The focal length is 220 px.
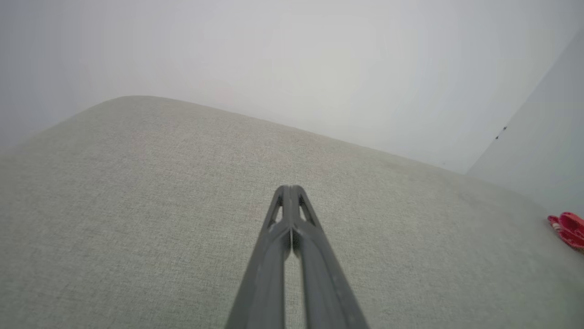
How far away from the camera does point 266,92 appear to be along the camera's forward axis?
619mm

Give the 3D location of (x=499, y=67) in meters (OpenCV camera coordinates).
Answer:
(0.578, -0.238, 0.596)

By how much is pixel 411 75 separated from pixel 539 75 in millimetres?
389

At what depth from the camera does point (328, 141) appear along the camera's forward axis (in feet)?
1.52

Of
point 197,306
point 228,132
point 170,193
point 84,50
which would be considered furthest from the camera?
point 84,50

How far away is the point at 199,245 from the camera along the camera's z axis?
0.672 ft

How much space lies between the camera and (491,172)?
0.78 meters

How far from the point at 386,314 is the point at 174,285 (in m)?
0.19

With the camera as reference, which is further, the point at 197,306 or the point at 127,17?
the point at 127,17

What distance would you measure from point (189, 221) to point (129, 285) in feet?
0.23

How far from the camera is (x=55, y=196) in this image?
212 mm

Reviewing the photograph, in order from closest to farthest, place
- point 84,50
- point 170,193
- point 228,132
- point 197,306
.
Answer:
point 197,306, point 170,193, point 228,132, point 84,50

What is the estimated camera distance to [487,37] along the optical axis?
1.821 feet

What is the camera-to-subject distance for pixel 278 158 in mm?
351

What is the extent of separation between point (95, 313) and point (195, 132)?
0.856 feet

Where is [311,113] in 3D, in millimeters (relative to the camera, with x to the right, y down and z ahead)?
(60, -119, 653)

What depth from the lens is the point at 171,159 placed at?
293 millimetres

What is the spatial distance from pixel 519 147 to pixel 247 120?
906 mm

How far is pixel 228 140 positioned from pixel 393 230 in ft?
0.88

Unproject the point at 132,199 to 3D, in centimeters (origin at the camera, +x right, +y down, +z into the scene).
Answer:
(-16.3, 4.7, 22.7)

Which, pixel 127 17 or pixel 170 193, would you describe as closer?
pixel 170 193

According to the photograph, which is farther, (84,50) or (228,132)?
(84,50)

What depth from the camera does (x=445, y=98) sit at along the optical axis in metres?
0.64
